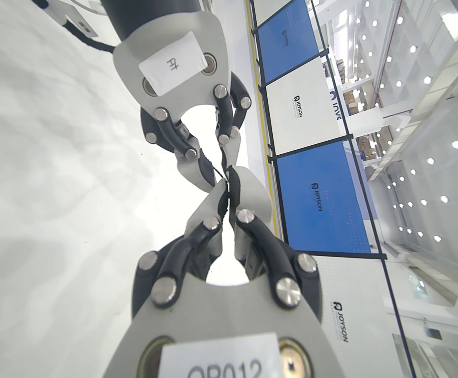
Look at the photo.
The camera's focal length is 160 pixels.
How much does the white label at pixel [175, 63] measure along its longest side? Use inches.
~1.5 inches.
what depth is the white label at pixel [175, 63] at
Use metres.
~0.101 metres.
